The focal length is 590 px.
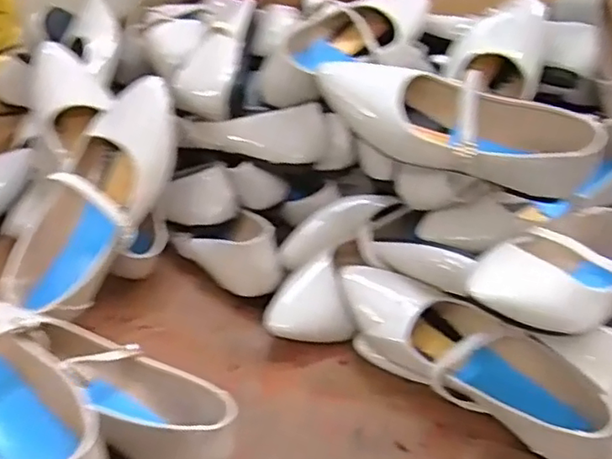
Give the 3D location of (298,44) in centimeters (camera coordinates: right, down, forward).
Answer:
(-0.8, -20.4, 65.0)

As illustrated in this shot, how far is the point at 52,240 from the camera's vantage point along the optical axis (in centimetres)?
56.4

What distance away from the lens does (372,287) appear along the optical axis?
1.871 ft

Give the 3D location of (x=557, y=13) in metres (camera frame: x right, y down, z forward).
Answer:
(0.321, -0.276, 0.758)

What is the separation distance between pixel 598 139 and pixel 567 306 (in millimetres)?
162

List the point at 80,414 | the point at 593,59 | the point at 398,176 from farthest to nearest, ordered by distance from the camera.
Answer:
1. the point at 593,59
2. the point at 398,176
3. the point at 80,414

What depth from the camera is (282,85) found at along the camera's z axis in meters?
0.609

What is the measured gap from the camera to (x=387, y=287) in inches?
22.48

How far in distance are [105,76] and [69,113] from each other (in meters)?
0.085

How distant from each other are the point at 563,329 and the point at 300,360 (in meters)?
0.240

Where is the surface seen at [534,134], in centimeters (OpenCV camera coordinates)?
(20.8, -8.6, 54.4)

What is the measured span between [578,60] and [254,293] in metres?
0.474

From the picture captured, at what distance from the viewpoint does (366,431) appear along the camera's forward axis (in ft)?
1.733

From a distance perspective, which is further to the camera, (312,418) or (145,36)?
(145,36)

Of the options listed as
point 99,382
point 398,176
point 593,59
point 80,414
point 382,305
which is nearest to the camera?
point 80,414

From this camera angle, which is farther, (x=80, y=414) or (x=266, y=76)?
(x=266, y=76)

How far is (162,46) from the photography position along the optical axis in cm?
71.8

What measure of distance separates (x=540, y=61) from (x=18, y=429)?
60.5 centimetres

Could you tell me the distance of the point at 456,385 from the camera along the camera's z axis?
52.1 cm

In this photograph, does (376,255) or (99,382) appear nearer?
(99,382)

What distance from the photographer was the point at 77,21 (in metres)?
0.741

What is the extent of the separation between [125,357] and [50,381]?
0.109 metres

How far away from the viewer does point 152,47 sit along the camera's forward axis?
71.7 cm
